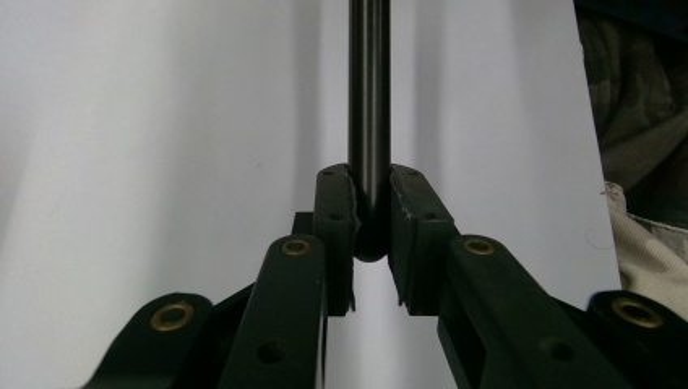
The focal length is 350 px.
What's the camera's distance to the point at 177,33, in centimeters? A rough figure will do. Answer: The point at 177,33 sits about 18 cm away.
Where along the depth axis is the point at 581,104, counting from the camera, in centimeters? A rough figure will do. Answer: Depth: 17 cm.
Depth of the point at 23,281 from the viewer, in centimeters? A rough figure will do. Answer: About 15 cm from the camera.
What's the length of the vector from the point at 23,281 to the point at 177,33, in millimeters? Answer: It's about 136 mm.
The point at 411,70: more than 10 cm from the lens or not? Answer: Yes
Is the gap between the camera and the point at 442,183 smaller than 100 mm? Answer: No
